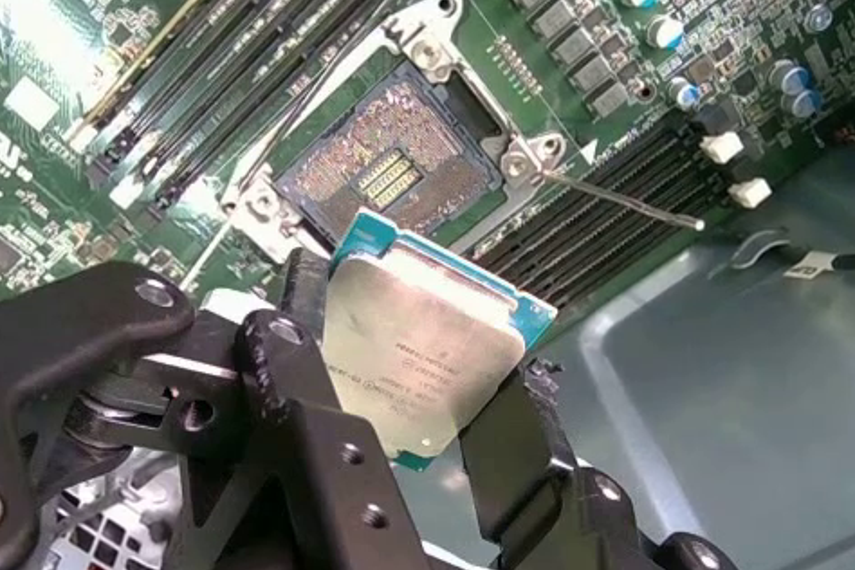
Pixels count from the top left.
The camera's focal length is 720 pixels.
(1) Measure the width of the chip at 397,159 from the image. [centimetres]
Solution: The chip at 397,159 is approximately 5.7 cm in width.
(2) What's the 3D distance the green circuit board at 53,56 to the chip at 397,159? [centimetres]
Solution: Between the green circuit board at 53,56 and the chip at 397,159, the distance is 11.1 cm.
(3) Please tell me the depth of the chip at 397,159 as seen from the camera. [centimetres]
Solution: In this image, the depth of the chip at 397,159 is roughly 23.5 cm.
